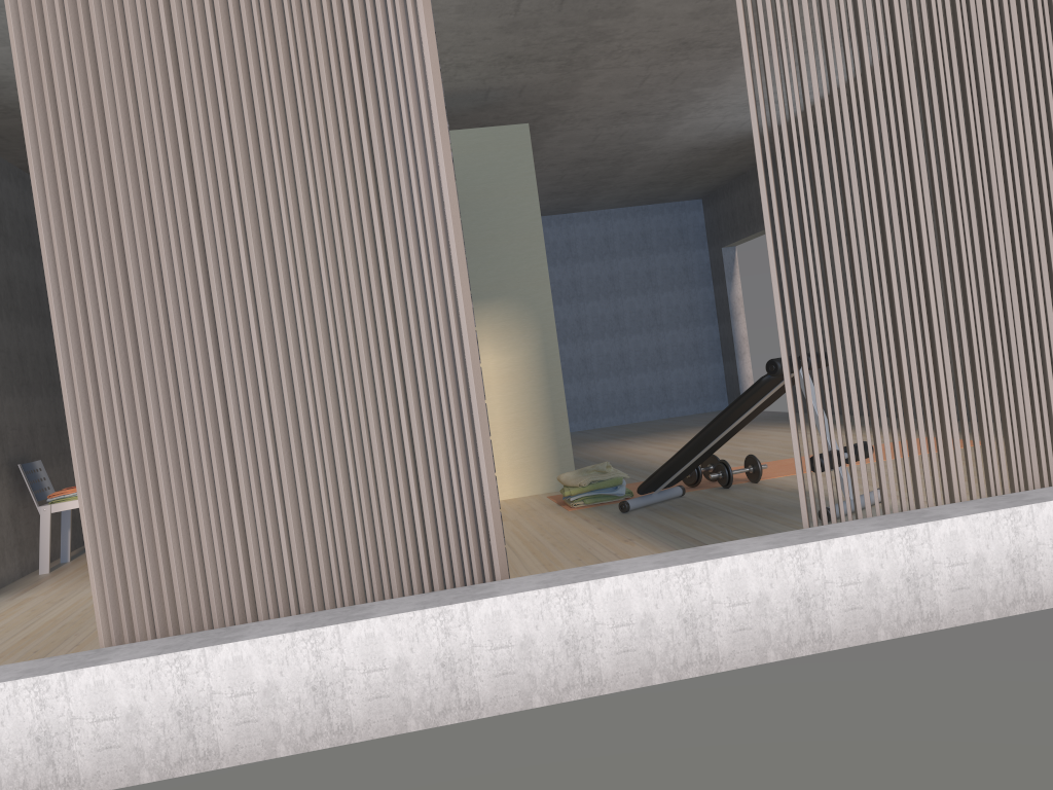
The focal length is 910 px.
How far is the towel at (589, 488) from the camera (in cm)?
556.3
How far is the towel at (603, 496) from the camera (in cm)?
559.8
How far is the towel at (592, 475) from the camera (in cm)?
558.3
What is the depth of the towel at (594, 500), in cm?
560.3
